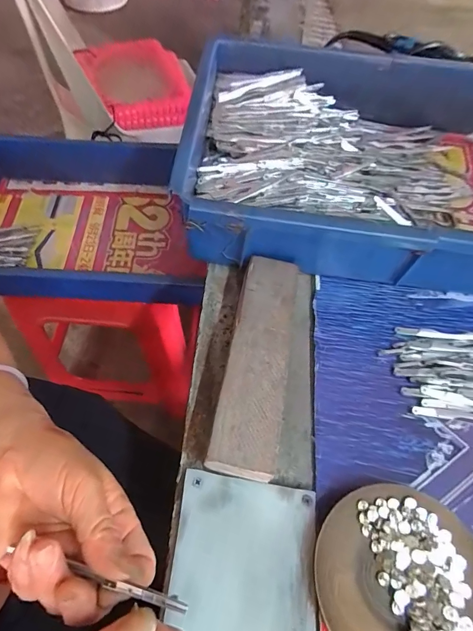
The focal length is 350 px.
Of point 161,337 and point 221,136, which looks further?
point 161,337

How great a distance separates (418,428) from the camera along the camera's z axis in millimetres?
289

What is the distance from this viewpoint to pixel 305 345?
325 mm

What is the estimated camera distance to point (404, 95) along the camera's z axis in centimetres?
47.8

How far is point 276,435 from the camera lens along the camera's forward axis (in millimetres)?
240

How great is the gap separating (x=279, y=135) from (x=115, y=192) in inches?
14.33

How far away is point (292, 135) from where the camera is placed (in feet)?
1.278

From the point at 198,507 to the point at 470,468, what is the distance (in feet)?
0.700

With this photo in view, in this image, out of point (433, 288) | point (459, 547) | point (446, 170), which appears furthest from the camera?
point (446, 170)

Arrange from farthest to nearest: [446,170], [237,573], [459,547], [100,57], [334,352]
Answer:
[100,57] > [446,170] > [334,352] > [459,547] > [237,573]

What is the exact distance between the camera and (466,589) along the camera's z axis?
0.719 feet

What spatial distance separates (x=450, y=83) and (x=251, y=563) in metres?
0.557

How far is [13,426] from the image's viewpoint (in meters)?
0.208

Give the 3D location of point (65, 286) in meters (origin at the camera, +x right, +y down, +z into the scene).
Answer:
(-0.240, -0.037, 0.466)

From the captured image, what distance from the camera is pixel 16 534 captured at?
0.171 m

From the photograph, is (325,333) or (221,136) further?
(221,136)

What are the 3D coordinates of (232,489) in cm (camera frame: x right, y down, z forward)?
(-0.4, 12.5, 23.5)

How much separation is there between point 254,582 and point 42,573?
0.131 meters

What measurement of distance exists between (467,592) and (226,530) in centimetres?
15.6

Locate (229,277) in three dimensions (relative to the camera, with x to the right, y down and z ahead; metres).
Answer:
(-0.009, -0.035, 0.350)

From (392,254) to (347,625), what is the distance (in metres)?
0.270

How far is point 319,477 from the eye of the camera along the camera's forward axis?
25.5cm
